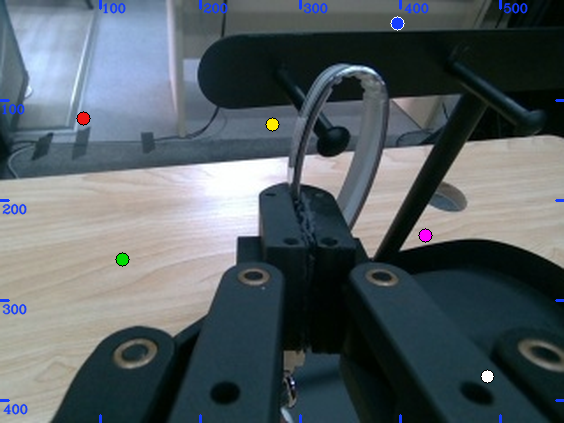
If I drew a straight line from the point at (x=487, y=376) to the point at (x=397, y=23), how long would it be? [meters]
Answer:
About 1.60 meters.
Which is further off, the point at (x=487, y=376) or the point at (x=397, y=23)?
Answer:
The point at (x=397, y=23).
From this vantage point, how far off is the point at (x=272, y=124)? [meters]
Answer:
About 1.66 meters.
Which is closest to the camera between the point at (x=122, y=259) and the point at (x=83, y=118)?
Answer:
The point at (x=122, y=259).
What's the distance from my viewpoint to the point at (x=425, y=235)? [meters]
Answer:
About 0.35 meters.
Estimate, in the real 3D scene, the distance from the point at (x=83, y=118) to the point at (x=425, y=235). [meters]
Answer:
About 1.52 meters.
